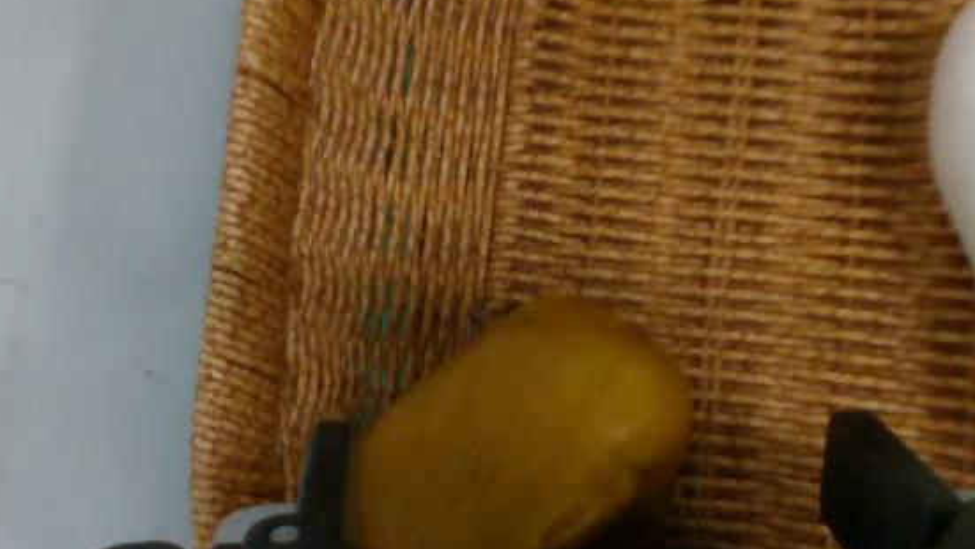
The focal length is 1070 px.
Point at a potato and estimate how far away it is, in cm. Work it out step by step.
Location: (526, 443)
Opposite edges: (444, 363), (584, 539)
Size in the image = sqrt((584 - 444)^2 + (539 - 363)^2) = 225 px
Physical size ≈ 4.8 cm
Distance = focal length * physical size / size in the image = 1070 * 4.8 / 225 = 22.8 cm
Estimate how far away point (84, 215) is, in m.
0.350
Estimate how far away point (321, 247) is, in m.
0.266
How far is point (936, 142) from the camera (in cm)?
22.5
